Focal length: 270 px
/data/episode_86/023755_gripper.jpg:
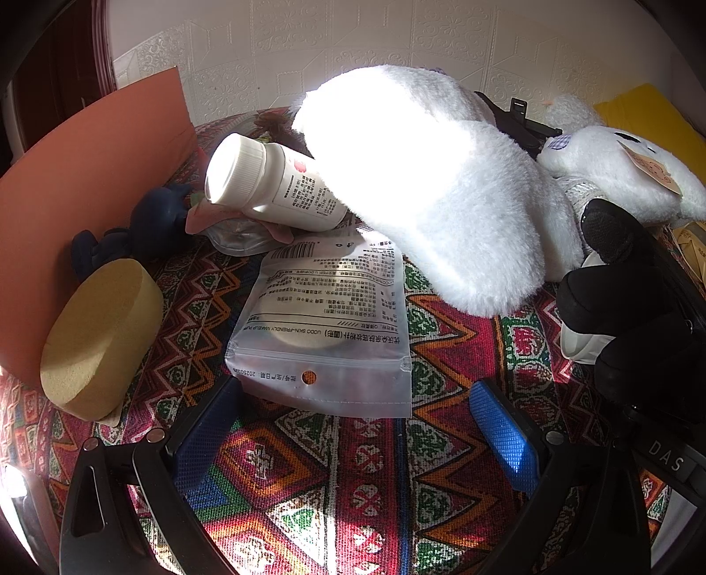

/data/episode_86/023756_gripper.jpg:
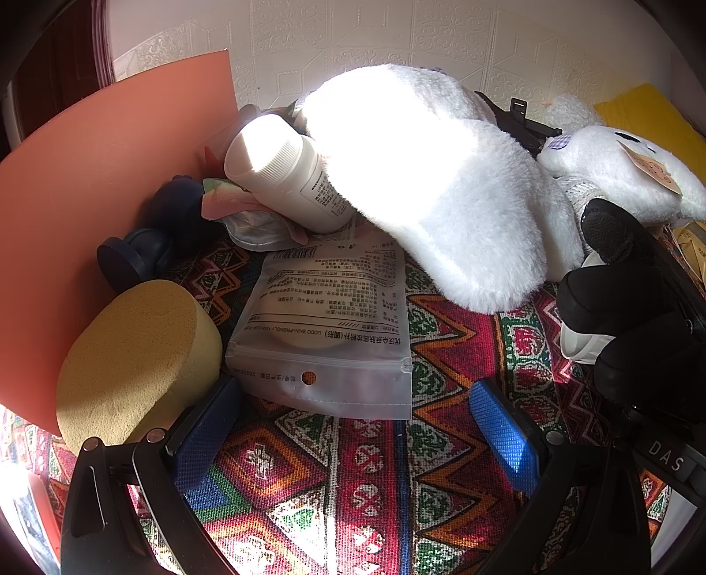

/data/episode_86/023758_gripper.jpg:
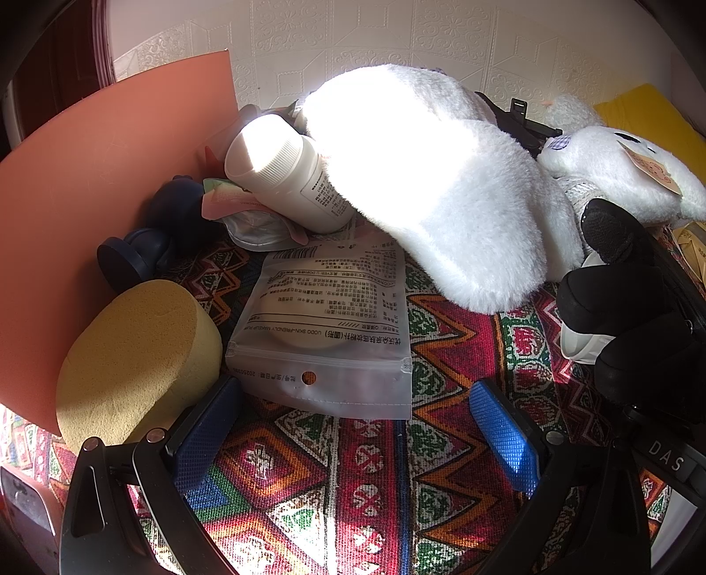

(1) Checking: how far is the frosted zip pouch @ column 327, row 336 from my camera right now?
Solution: ~10.8 centimeters.
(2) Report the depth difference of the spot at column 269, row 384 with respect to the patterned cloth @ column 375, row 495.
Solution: ~2.3 centimeters.
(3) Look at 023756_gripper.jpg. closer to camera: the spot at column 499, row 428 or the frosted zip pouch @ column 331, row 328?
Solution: The spot at column 499, row 428.
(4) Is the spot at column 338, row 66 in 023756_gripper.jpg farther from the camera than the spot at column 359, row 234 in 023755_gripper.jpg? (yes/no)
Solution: Yes.
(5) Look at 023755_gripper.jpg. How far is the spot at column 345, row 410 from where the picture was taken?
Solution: ~10.1 centimeters.
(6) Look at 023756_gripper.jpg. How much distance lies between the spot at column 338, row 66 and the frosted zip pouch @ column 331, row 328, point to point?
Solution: ~59.2 centimeters.
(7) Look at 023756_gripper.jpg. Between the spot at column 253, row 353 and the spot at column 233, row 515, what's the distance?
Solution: ~6.9 centimeters.
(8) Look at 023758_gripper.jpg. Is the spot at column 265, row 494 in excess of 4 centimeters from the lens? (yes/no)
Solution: Yes.
